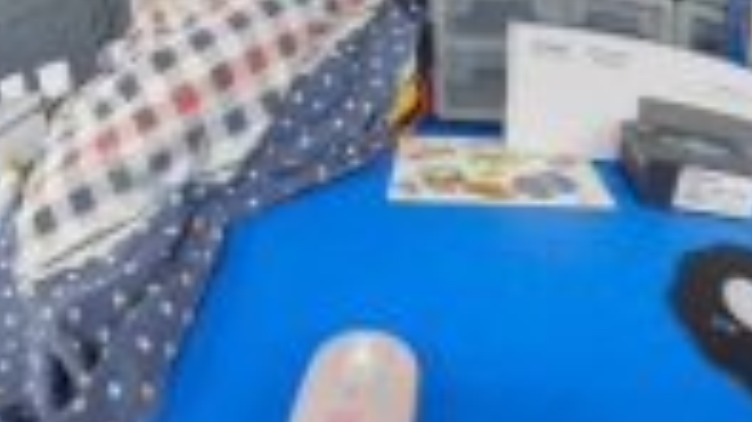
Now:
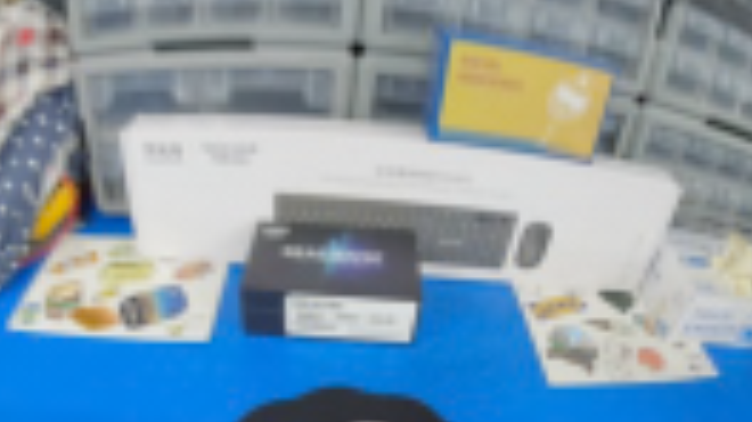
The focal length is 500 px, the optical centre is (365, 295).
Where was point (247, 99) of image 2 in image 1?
[597, 21]
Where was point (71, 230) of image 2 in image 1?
[411, 129]
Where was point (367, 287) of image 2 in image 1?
[730, 168]
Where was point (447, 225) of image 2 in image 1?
[751, 136]
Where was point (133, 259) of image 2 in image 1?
[497, 151]
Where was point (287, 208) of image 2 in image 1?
[648, 110]
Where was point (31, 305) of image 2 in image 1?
[405, 180]
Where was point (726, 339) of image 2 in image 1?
out of view
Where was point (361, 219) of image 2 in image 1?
[698, 125]
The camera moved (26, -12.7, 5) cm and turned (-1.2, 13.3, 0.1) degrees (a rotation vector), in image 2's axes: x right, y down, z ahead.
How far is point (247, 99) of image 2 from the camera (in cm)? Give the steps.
Match in image 1: (597, 21)
Lens distortion: too large to triangulate
Depth by eye: about 44.2 cm
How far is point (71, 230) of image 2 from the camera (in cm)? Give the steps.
Match in image 1: (411, 129)
Lens distortion: too large to triangulate
Depth by eye: about 50.5 cm
